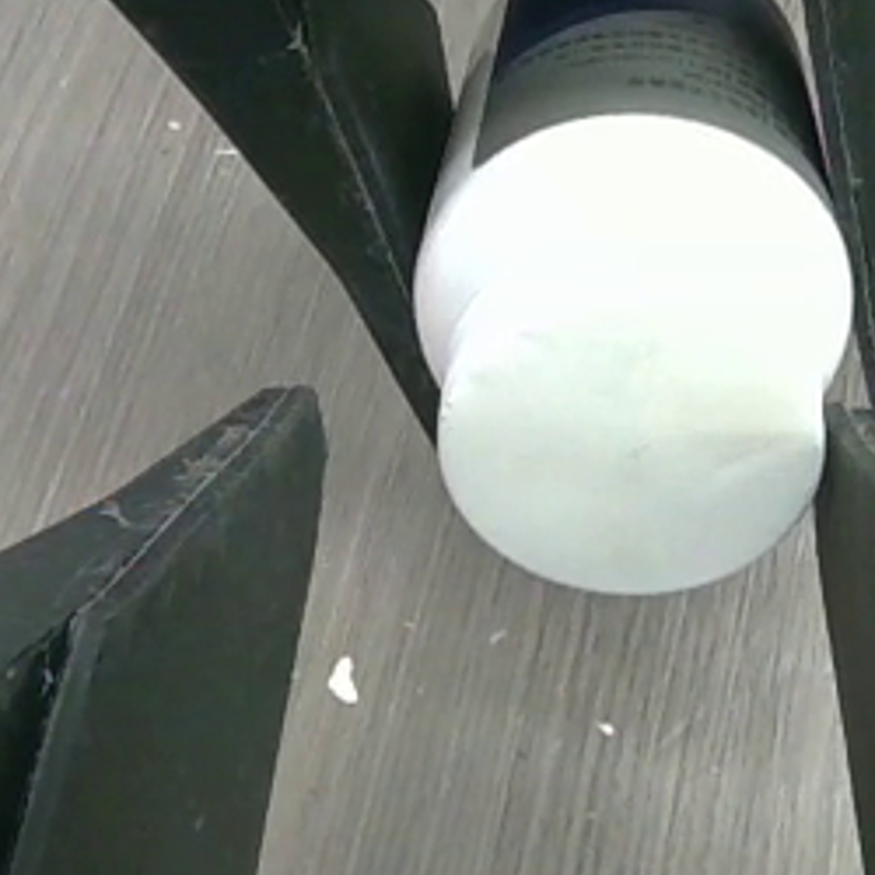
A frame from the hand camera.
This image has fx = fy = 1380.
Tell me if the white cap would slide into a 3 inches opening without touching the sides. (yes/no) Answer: Yes.
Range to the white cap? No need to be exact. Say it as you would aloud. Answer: Five inches.
